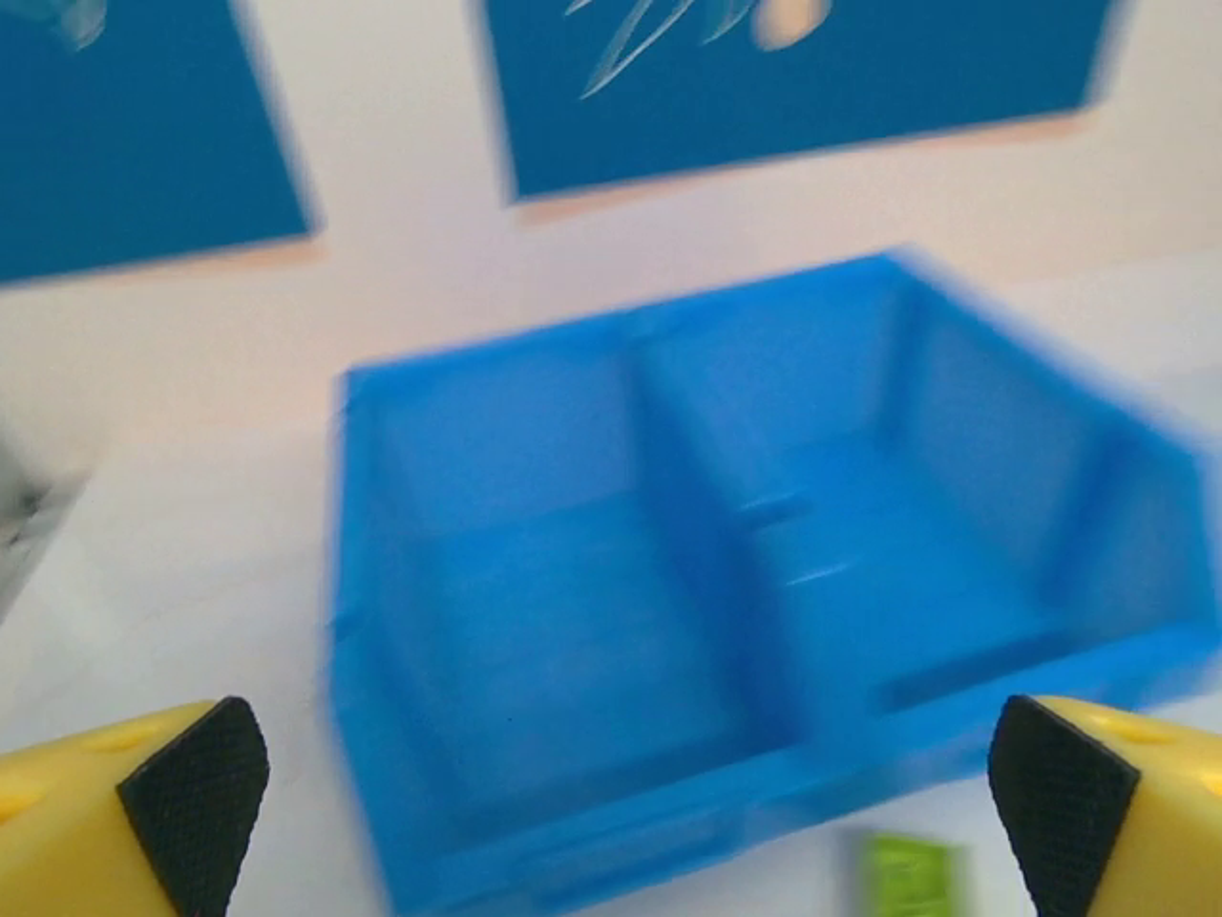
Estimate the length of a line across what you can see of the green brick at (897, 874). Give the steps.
Physical span ~ 3.1 cm
Edge pixels: (863, 874), (957, 874)
Span in the image = 957 - 863 = 94 px
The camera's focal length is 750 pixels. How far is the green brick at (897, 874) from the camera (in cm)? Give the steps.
Depth = focal length * physical span / span in the image = 750 * 3.1 / 94 = 24.7 cm
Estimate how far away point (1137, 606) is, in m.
0.296
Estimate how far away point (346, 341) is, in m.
0.531
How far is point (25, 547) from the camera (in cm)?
50.2
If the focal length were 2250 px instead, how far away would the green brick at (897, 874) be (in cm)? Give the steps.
Depth = focal length * physical span / span in the image = 2250 * 3.1 / 94 = 74.2 cm
